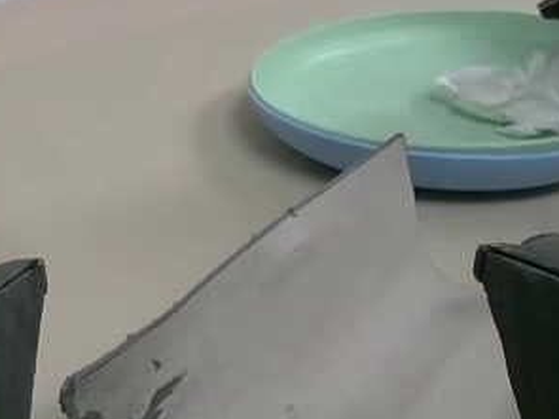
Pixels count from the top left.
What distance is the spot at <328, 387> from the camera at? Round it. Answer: Approx. 21 cm
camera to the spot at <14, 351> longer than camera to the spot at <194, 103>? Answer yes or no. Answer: No
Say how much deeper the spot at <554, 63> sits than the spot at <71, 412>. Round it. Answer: Approx. 29 cm
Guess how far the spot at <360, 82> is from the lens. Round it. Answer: Approx. 42 cm
